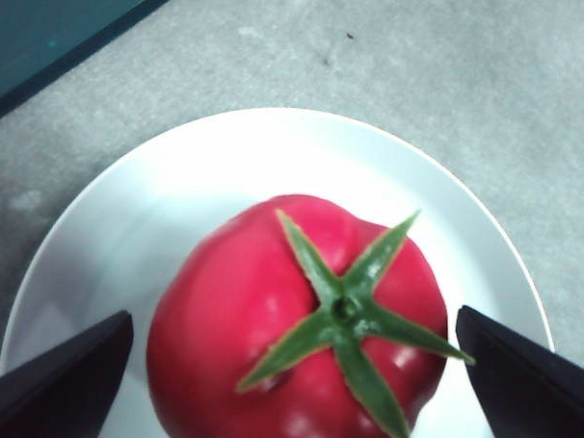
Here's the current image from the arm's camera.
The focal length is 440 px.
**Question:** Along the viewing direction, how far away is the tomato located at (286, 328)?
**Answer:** 9.6 cm

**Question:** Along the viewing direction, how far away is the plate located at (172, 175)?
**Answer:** 17.0 cm

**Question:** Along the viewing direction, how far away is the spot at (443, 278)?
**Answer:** 18.5 cm

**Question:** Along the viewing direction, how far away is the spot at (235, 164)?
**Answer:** 18.0 cm

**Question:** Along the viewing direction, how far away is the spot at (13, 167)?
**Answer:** 16.8 cm

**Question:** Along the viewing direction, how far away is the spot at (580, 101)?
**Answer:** 25.4 cm

